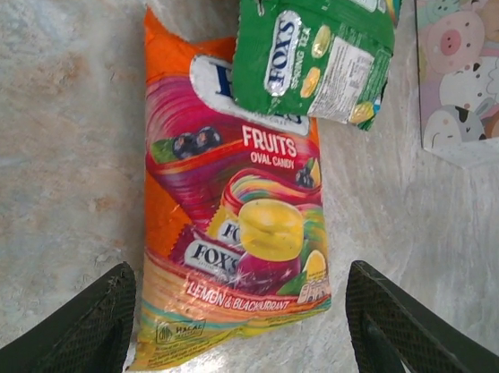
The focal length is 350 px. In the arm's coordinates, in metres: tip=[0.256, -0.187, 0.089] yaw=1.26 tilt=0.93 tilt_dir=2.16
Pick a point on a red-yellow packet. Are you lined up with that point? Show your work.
Red-yellow packet: at (237, 239)
Spot straight below the gripper: (143, 265)
Gap right in the picture ~ 0.039 m
Gap up in the picture ~ 0.009 m
Picture right, in the arm's axes = (cos(yaw), sin(yaw)) = (cos(1.26), sin(1.26)) = (0.306, 0.952)
Picture up, in the arm's axes = (-sin(yaw), cos(yaw)) = (-0.952, 0.306)
Move = gap right * picture right + gap up * picture up = 0.039 * (0.306, 0.952) + 0.009 * (-0.952, 0.306) = (0.003, 0.040) m
New position = tip + move = (0.256, -0.187) + (0.003, 0.040) = (0.259, -0.147) m
Distance to move = sqrt(0.003**2 + 0.040**2) = 0.040 m
Lined up (within 0.02 m)? 0.040 >= 0.02, so no
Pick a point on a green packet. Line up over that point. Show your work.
Green packet: at (322, 29)
Spot straight below the gripper: (143, 265)
Gap right in the picture ~ 0.086 m
Gap up in the picture ~ 0.123 m
Picture right, in the arm's axes = (cos(yaw), sin(yaw)) = (cos(1.26), sin(1.26)) = (0.306, 0.952)
Picture up, in the arm's axes = (-sin(yaw), cos(yaw)) = (-0.952, 0.306)
Move = gap right * picture right + gap up * picture up = 0.086 * (0.306, 0.952) + 0.123 * (-0.952, 0.306) = (-0.091, 0.120) m
New position = tip + move = (0.256, -0.187) + (-0.091, 0.120) = (0.165, -0.067) m
Distance to move = sqrt((-0.091)**2 + 0.120**2) = 0.151 m
Lined up before the move (within 0.02 m)? 0.151 >= 0.02, so no
